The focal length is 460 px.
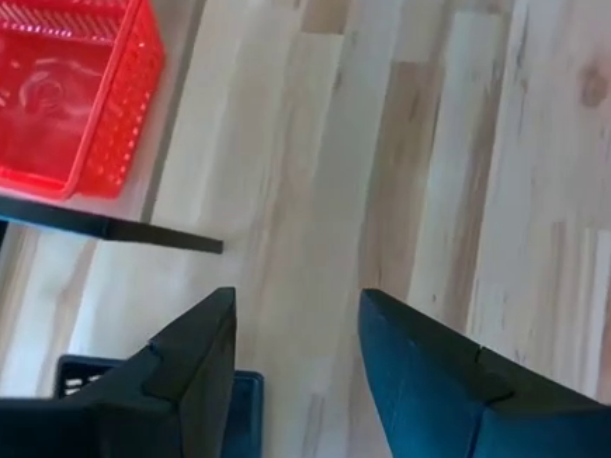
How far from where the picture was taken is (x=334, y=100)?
0.391 metres

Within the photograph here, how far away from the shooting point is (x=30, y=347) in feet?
1.239

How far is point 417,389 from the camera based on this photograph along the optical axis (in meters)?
0.078

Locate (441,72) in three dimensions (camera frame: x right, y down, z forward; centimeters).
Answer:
(11.2, -12.9, 38.6)

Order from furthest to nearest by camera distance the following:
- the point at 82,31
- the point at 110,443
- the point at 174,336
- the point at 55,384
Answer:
1. the point at 55,384
2. the point at 82,31
3. the point at 174,336
4. the point at 110,443

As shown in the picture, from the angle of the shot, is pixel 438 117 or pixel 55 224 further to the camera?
pixel 438 117

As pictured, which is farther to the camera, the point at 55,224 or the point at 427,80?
the point at 427,80

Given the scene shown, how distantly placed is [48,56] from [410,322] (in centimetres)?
26.9

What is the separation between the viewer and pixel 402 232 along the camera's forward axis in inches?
14.34

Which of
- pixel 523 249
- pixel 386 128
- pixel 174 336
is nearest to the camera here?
pixel 174 336

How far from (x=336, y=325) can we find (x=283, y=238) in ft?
0.266

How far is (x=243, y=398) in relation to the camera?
314 millimetres

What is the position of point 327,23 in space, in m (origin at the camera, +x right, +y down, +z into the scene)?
(0.019, -0.182, 0.406)

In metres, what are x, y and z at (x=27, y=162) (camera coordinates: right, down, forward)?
(-0.159, -0.038, 0.247)

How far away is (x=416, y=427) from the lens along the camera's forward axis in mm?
79

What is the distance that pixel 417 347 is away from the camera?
0.077 metres

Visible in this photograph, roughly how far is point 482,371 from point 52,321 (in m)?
0.403

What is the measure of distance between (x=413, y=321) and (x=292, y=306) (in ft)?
0.914

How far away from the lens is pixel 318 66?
39.9 cm

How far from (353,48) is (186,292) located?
0.254 meters

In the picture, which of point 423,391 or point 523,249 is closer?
point 423,391

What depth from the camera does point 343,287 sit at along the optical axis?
361 millimetres

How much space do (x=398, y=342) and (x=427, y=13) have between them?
384mm
